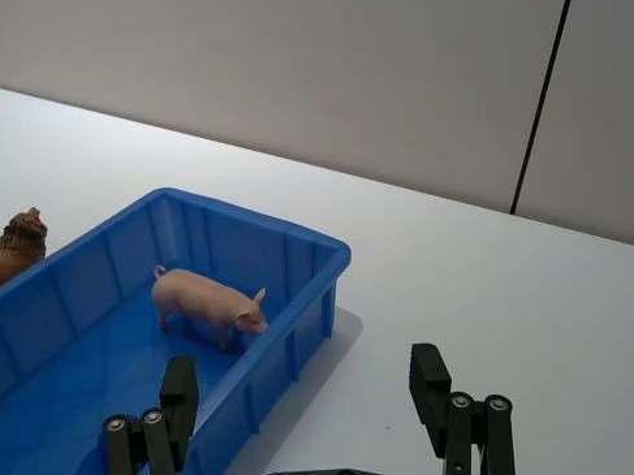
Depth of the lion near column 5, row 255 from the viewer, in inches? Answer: 14.8 inches, roughly.
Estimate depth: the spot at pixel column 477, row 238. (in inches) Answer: That's 19.2 inches.
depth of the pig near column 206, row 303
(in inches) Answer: Looks like 13.6 inches.
